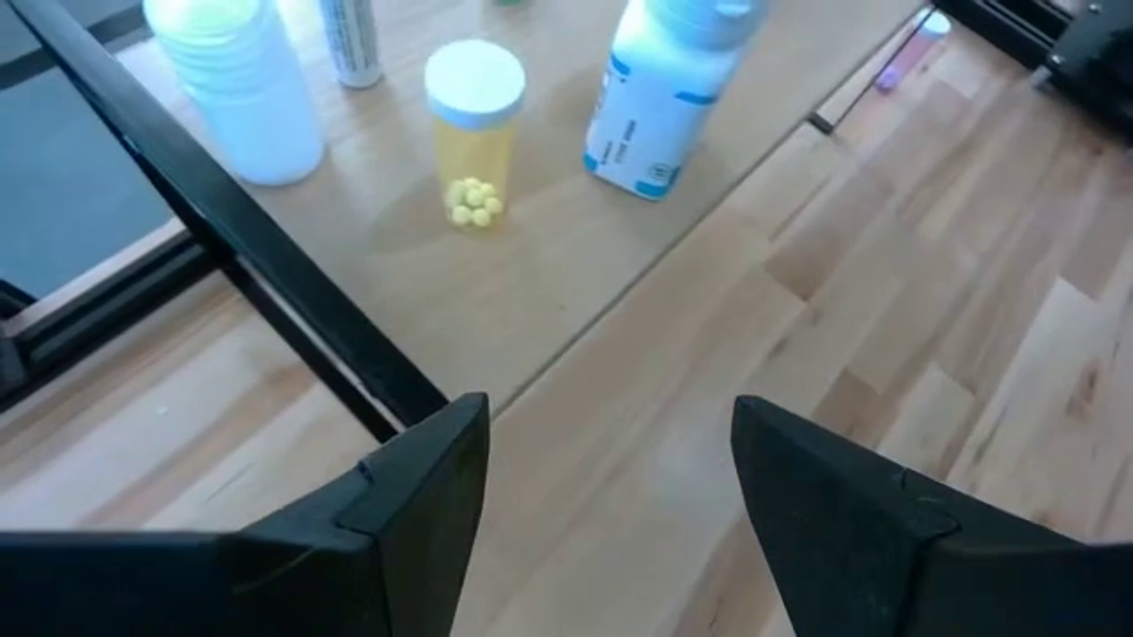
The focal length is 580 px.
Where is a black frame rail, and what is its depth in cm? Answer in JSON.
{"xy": [234, 239], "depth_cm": 15.7}
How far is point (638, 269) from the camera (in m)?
0.207
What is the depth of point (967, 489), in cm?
35.0
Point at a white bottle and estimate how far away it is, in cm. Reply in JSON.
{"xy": [682, 38], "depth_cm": 16.0}
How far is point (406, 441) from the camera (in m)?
0.083
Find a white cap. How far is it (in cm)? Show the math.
Position in the image: (473, 71)
Edges: (425, 84), (524, 84)
Span in pixels = 524 - 425 = 99 px
Actual span ≈ 2.6 cm
Depth = focal length * actual span / span in pixels = 580 * 2.6 / 99 = 15.2 cm
